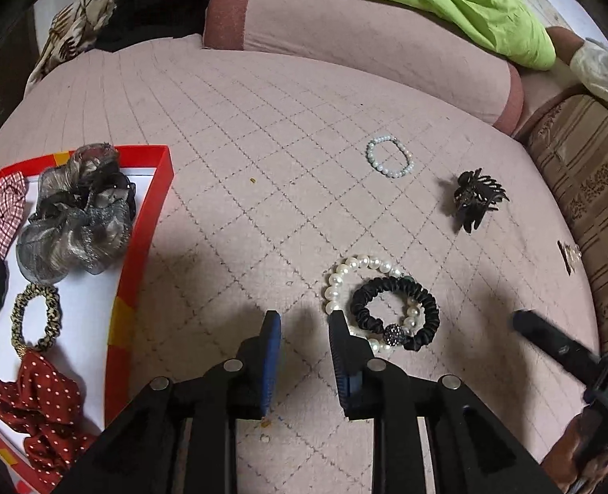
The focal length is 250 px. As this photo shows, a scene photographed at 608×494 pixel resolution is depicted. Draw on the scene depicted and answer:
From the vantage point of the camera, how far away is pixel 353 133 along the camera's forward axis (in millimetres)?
244

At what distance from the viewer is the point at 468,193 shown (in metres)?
0.20

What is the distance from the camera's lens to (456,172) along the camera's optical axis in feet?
0.85

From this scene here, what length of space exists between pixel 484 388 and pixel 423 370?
7.3 centimetres

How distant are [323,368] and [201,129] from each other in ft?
0.75

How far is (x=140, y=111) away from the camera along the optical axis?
8.23 inches

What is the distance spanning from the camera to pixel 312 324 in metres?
0.14

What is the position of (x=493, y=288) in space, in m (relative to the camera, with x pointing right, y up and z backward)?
(0.186, -0.039, -0.187)

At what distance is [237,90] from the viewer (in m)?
0.25

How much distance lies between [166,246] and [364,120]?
250mm

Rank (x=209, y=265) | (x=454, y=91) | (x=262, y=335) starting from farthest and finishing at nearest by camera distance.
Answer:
1. (x=454, y=91)
2. (x=209, y=265)
3. (x=262, y=335)

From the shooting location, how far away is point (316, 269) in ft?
0.53

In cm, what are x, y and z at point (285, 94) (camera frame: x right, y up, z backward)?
(-2.3, 18.8, -26.2)

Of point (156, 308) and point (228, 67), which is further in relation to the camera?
point (228, 67)

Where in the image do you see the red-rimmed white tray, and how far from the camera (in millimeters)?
(163,195), 158 millimeters

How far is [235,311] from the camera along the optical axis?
13.6 cm

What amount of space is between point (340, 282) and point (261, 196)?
0.280 ft

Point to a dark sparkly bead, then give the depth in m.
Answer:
(393, 334), 0.142 m

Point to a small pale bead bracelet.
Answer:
(390, 157)

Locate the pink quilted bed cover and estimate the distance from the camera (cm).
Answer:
(267, 147), 20.7 cm

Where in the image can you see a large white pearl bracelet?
(340,273)

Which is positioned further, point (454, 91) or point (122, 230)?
point (454, 91)
